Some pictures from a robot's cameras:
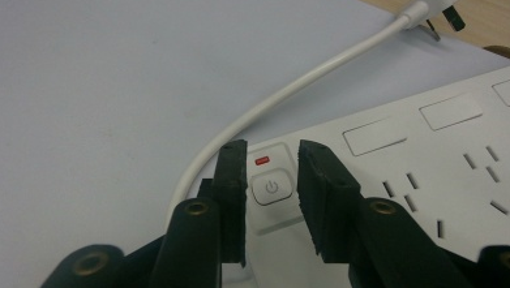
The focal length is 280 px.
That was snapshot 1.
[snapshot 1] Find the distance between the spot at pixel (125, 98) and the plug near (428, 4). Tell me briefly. Close to 7.8in.
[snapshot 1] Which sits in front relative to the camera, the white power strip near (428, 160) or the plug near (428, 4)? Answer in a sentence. I'd say the white power strip.
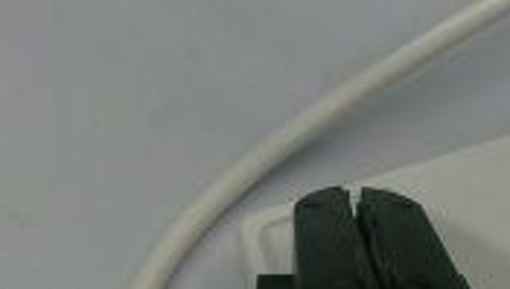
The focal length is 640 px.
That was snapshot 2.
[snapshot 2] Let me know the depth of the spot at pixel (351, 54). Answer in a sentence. I'd say 6.7in.
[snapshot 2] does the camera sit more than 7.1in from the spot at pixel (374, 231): no
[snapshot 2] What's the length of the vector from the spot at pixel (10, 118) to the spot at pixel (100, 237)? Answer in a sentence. My estimate is 1.7in.
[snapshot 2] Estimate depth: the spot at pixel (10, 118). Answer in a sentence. Its depth is about 6.6in.
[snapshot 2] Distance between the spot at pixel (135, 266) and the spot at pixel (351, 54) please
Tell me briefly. Just about 3.1in.
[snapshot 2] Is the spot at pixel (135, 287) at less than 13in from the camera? yes
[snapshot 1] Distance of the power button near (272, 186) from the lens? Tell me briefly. Maybe 5.1in.
